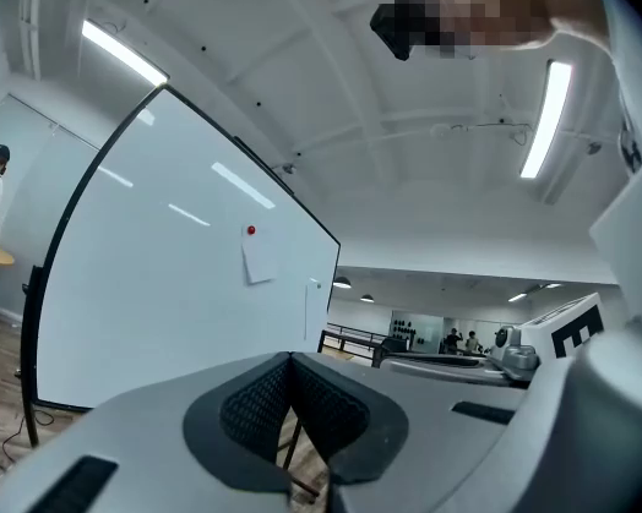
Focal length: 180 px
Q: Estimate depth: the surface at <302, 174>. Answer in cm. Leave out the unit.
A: 336.7
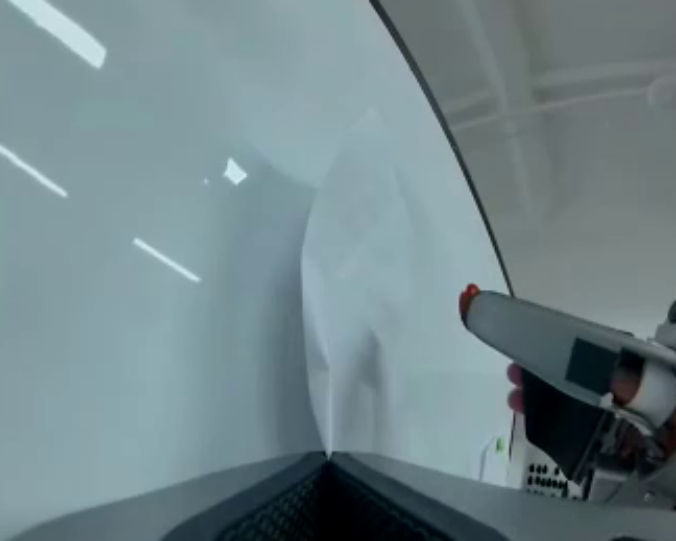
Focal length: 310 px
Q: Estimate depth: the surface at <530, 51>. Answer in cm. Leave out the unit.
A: 176.1
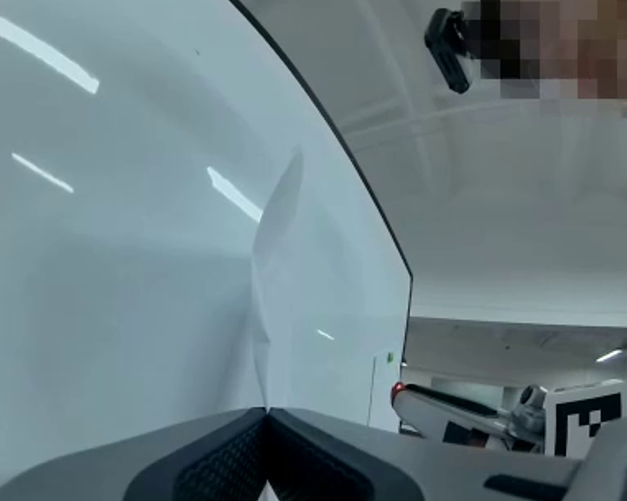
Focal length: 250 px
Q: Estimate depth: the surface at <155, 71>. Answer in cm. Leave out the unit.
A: 17.2
